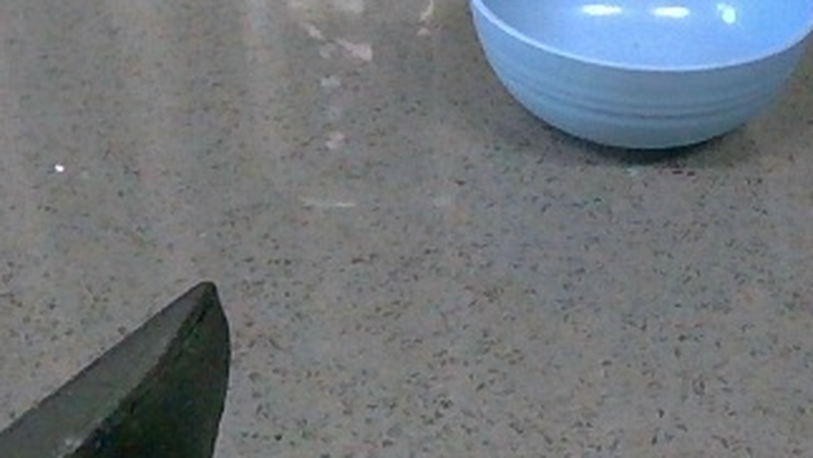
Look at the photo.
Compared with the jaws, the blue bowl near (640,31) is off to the right.
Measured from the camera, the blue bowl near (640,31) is 17.5 inches away.
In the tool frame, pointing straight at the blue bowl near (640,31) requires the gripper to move down.
